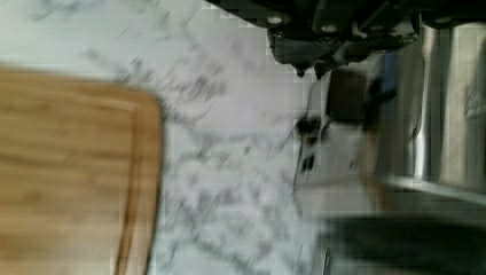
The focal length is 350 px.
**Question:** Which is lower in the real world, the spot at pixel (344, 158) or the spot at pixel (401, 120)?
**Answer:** the spot at pixel (344, 158)

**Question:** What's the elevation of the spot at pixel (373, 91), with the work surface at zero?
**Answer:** roughly 156 mm

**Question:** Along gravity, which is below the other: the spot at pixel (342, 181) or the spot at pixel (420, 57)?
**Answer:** the spot at pixel (342, 181)

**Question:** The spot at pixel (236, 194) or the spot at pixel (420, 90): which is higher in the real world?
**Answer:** the spot at pixel (420, 90)

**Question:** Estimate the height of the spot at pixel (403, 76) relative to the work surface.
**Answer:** roughly 174 mm

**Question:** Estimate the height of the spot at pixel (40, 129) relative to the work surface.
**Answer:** roughly 19 mm

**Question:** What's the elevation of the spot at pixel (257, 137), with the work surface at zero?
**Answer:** roughly 0 mm

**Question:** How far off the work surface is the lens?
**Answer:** roughly 371 mm

